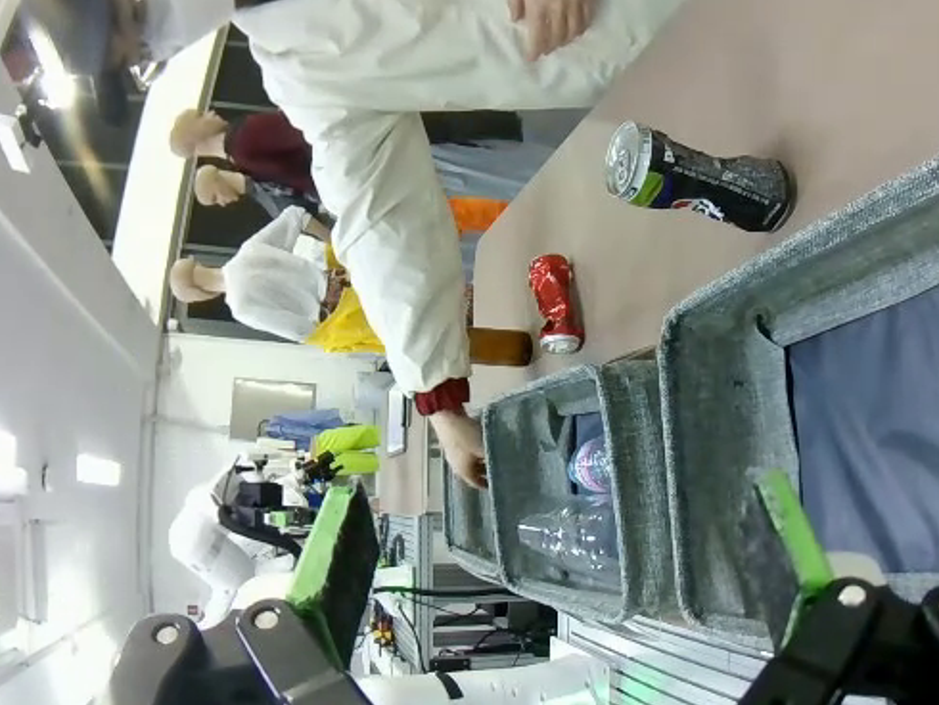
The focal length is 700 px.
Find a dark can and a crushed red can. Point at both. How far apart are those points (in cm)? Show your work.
Dark can: pixel (744, 192), depth ≈ 47.1 cm
Crushed red can: pixel (562, 336), depth ≈ 82.6 cm
Gap in the image plane ≈ 16.1 cm
Depth gap = 82.6 - 47.1 = 35.5 cm
Straight-line distance = √(gap in the image plane² + depth gap²) = √(16.1² + 35.5²) = 39.0 cm
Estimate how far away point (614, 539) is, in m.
0.60
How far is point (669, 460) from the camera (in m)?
0.46
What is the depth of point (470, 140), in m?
2.30
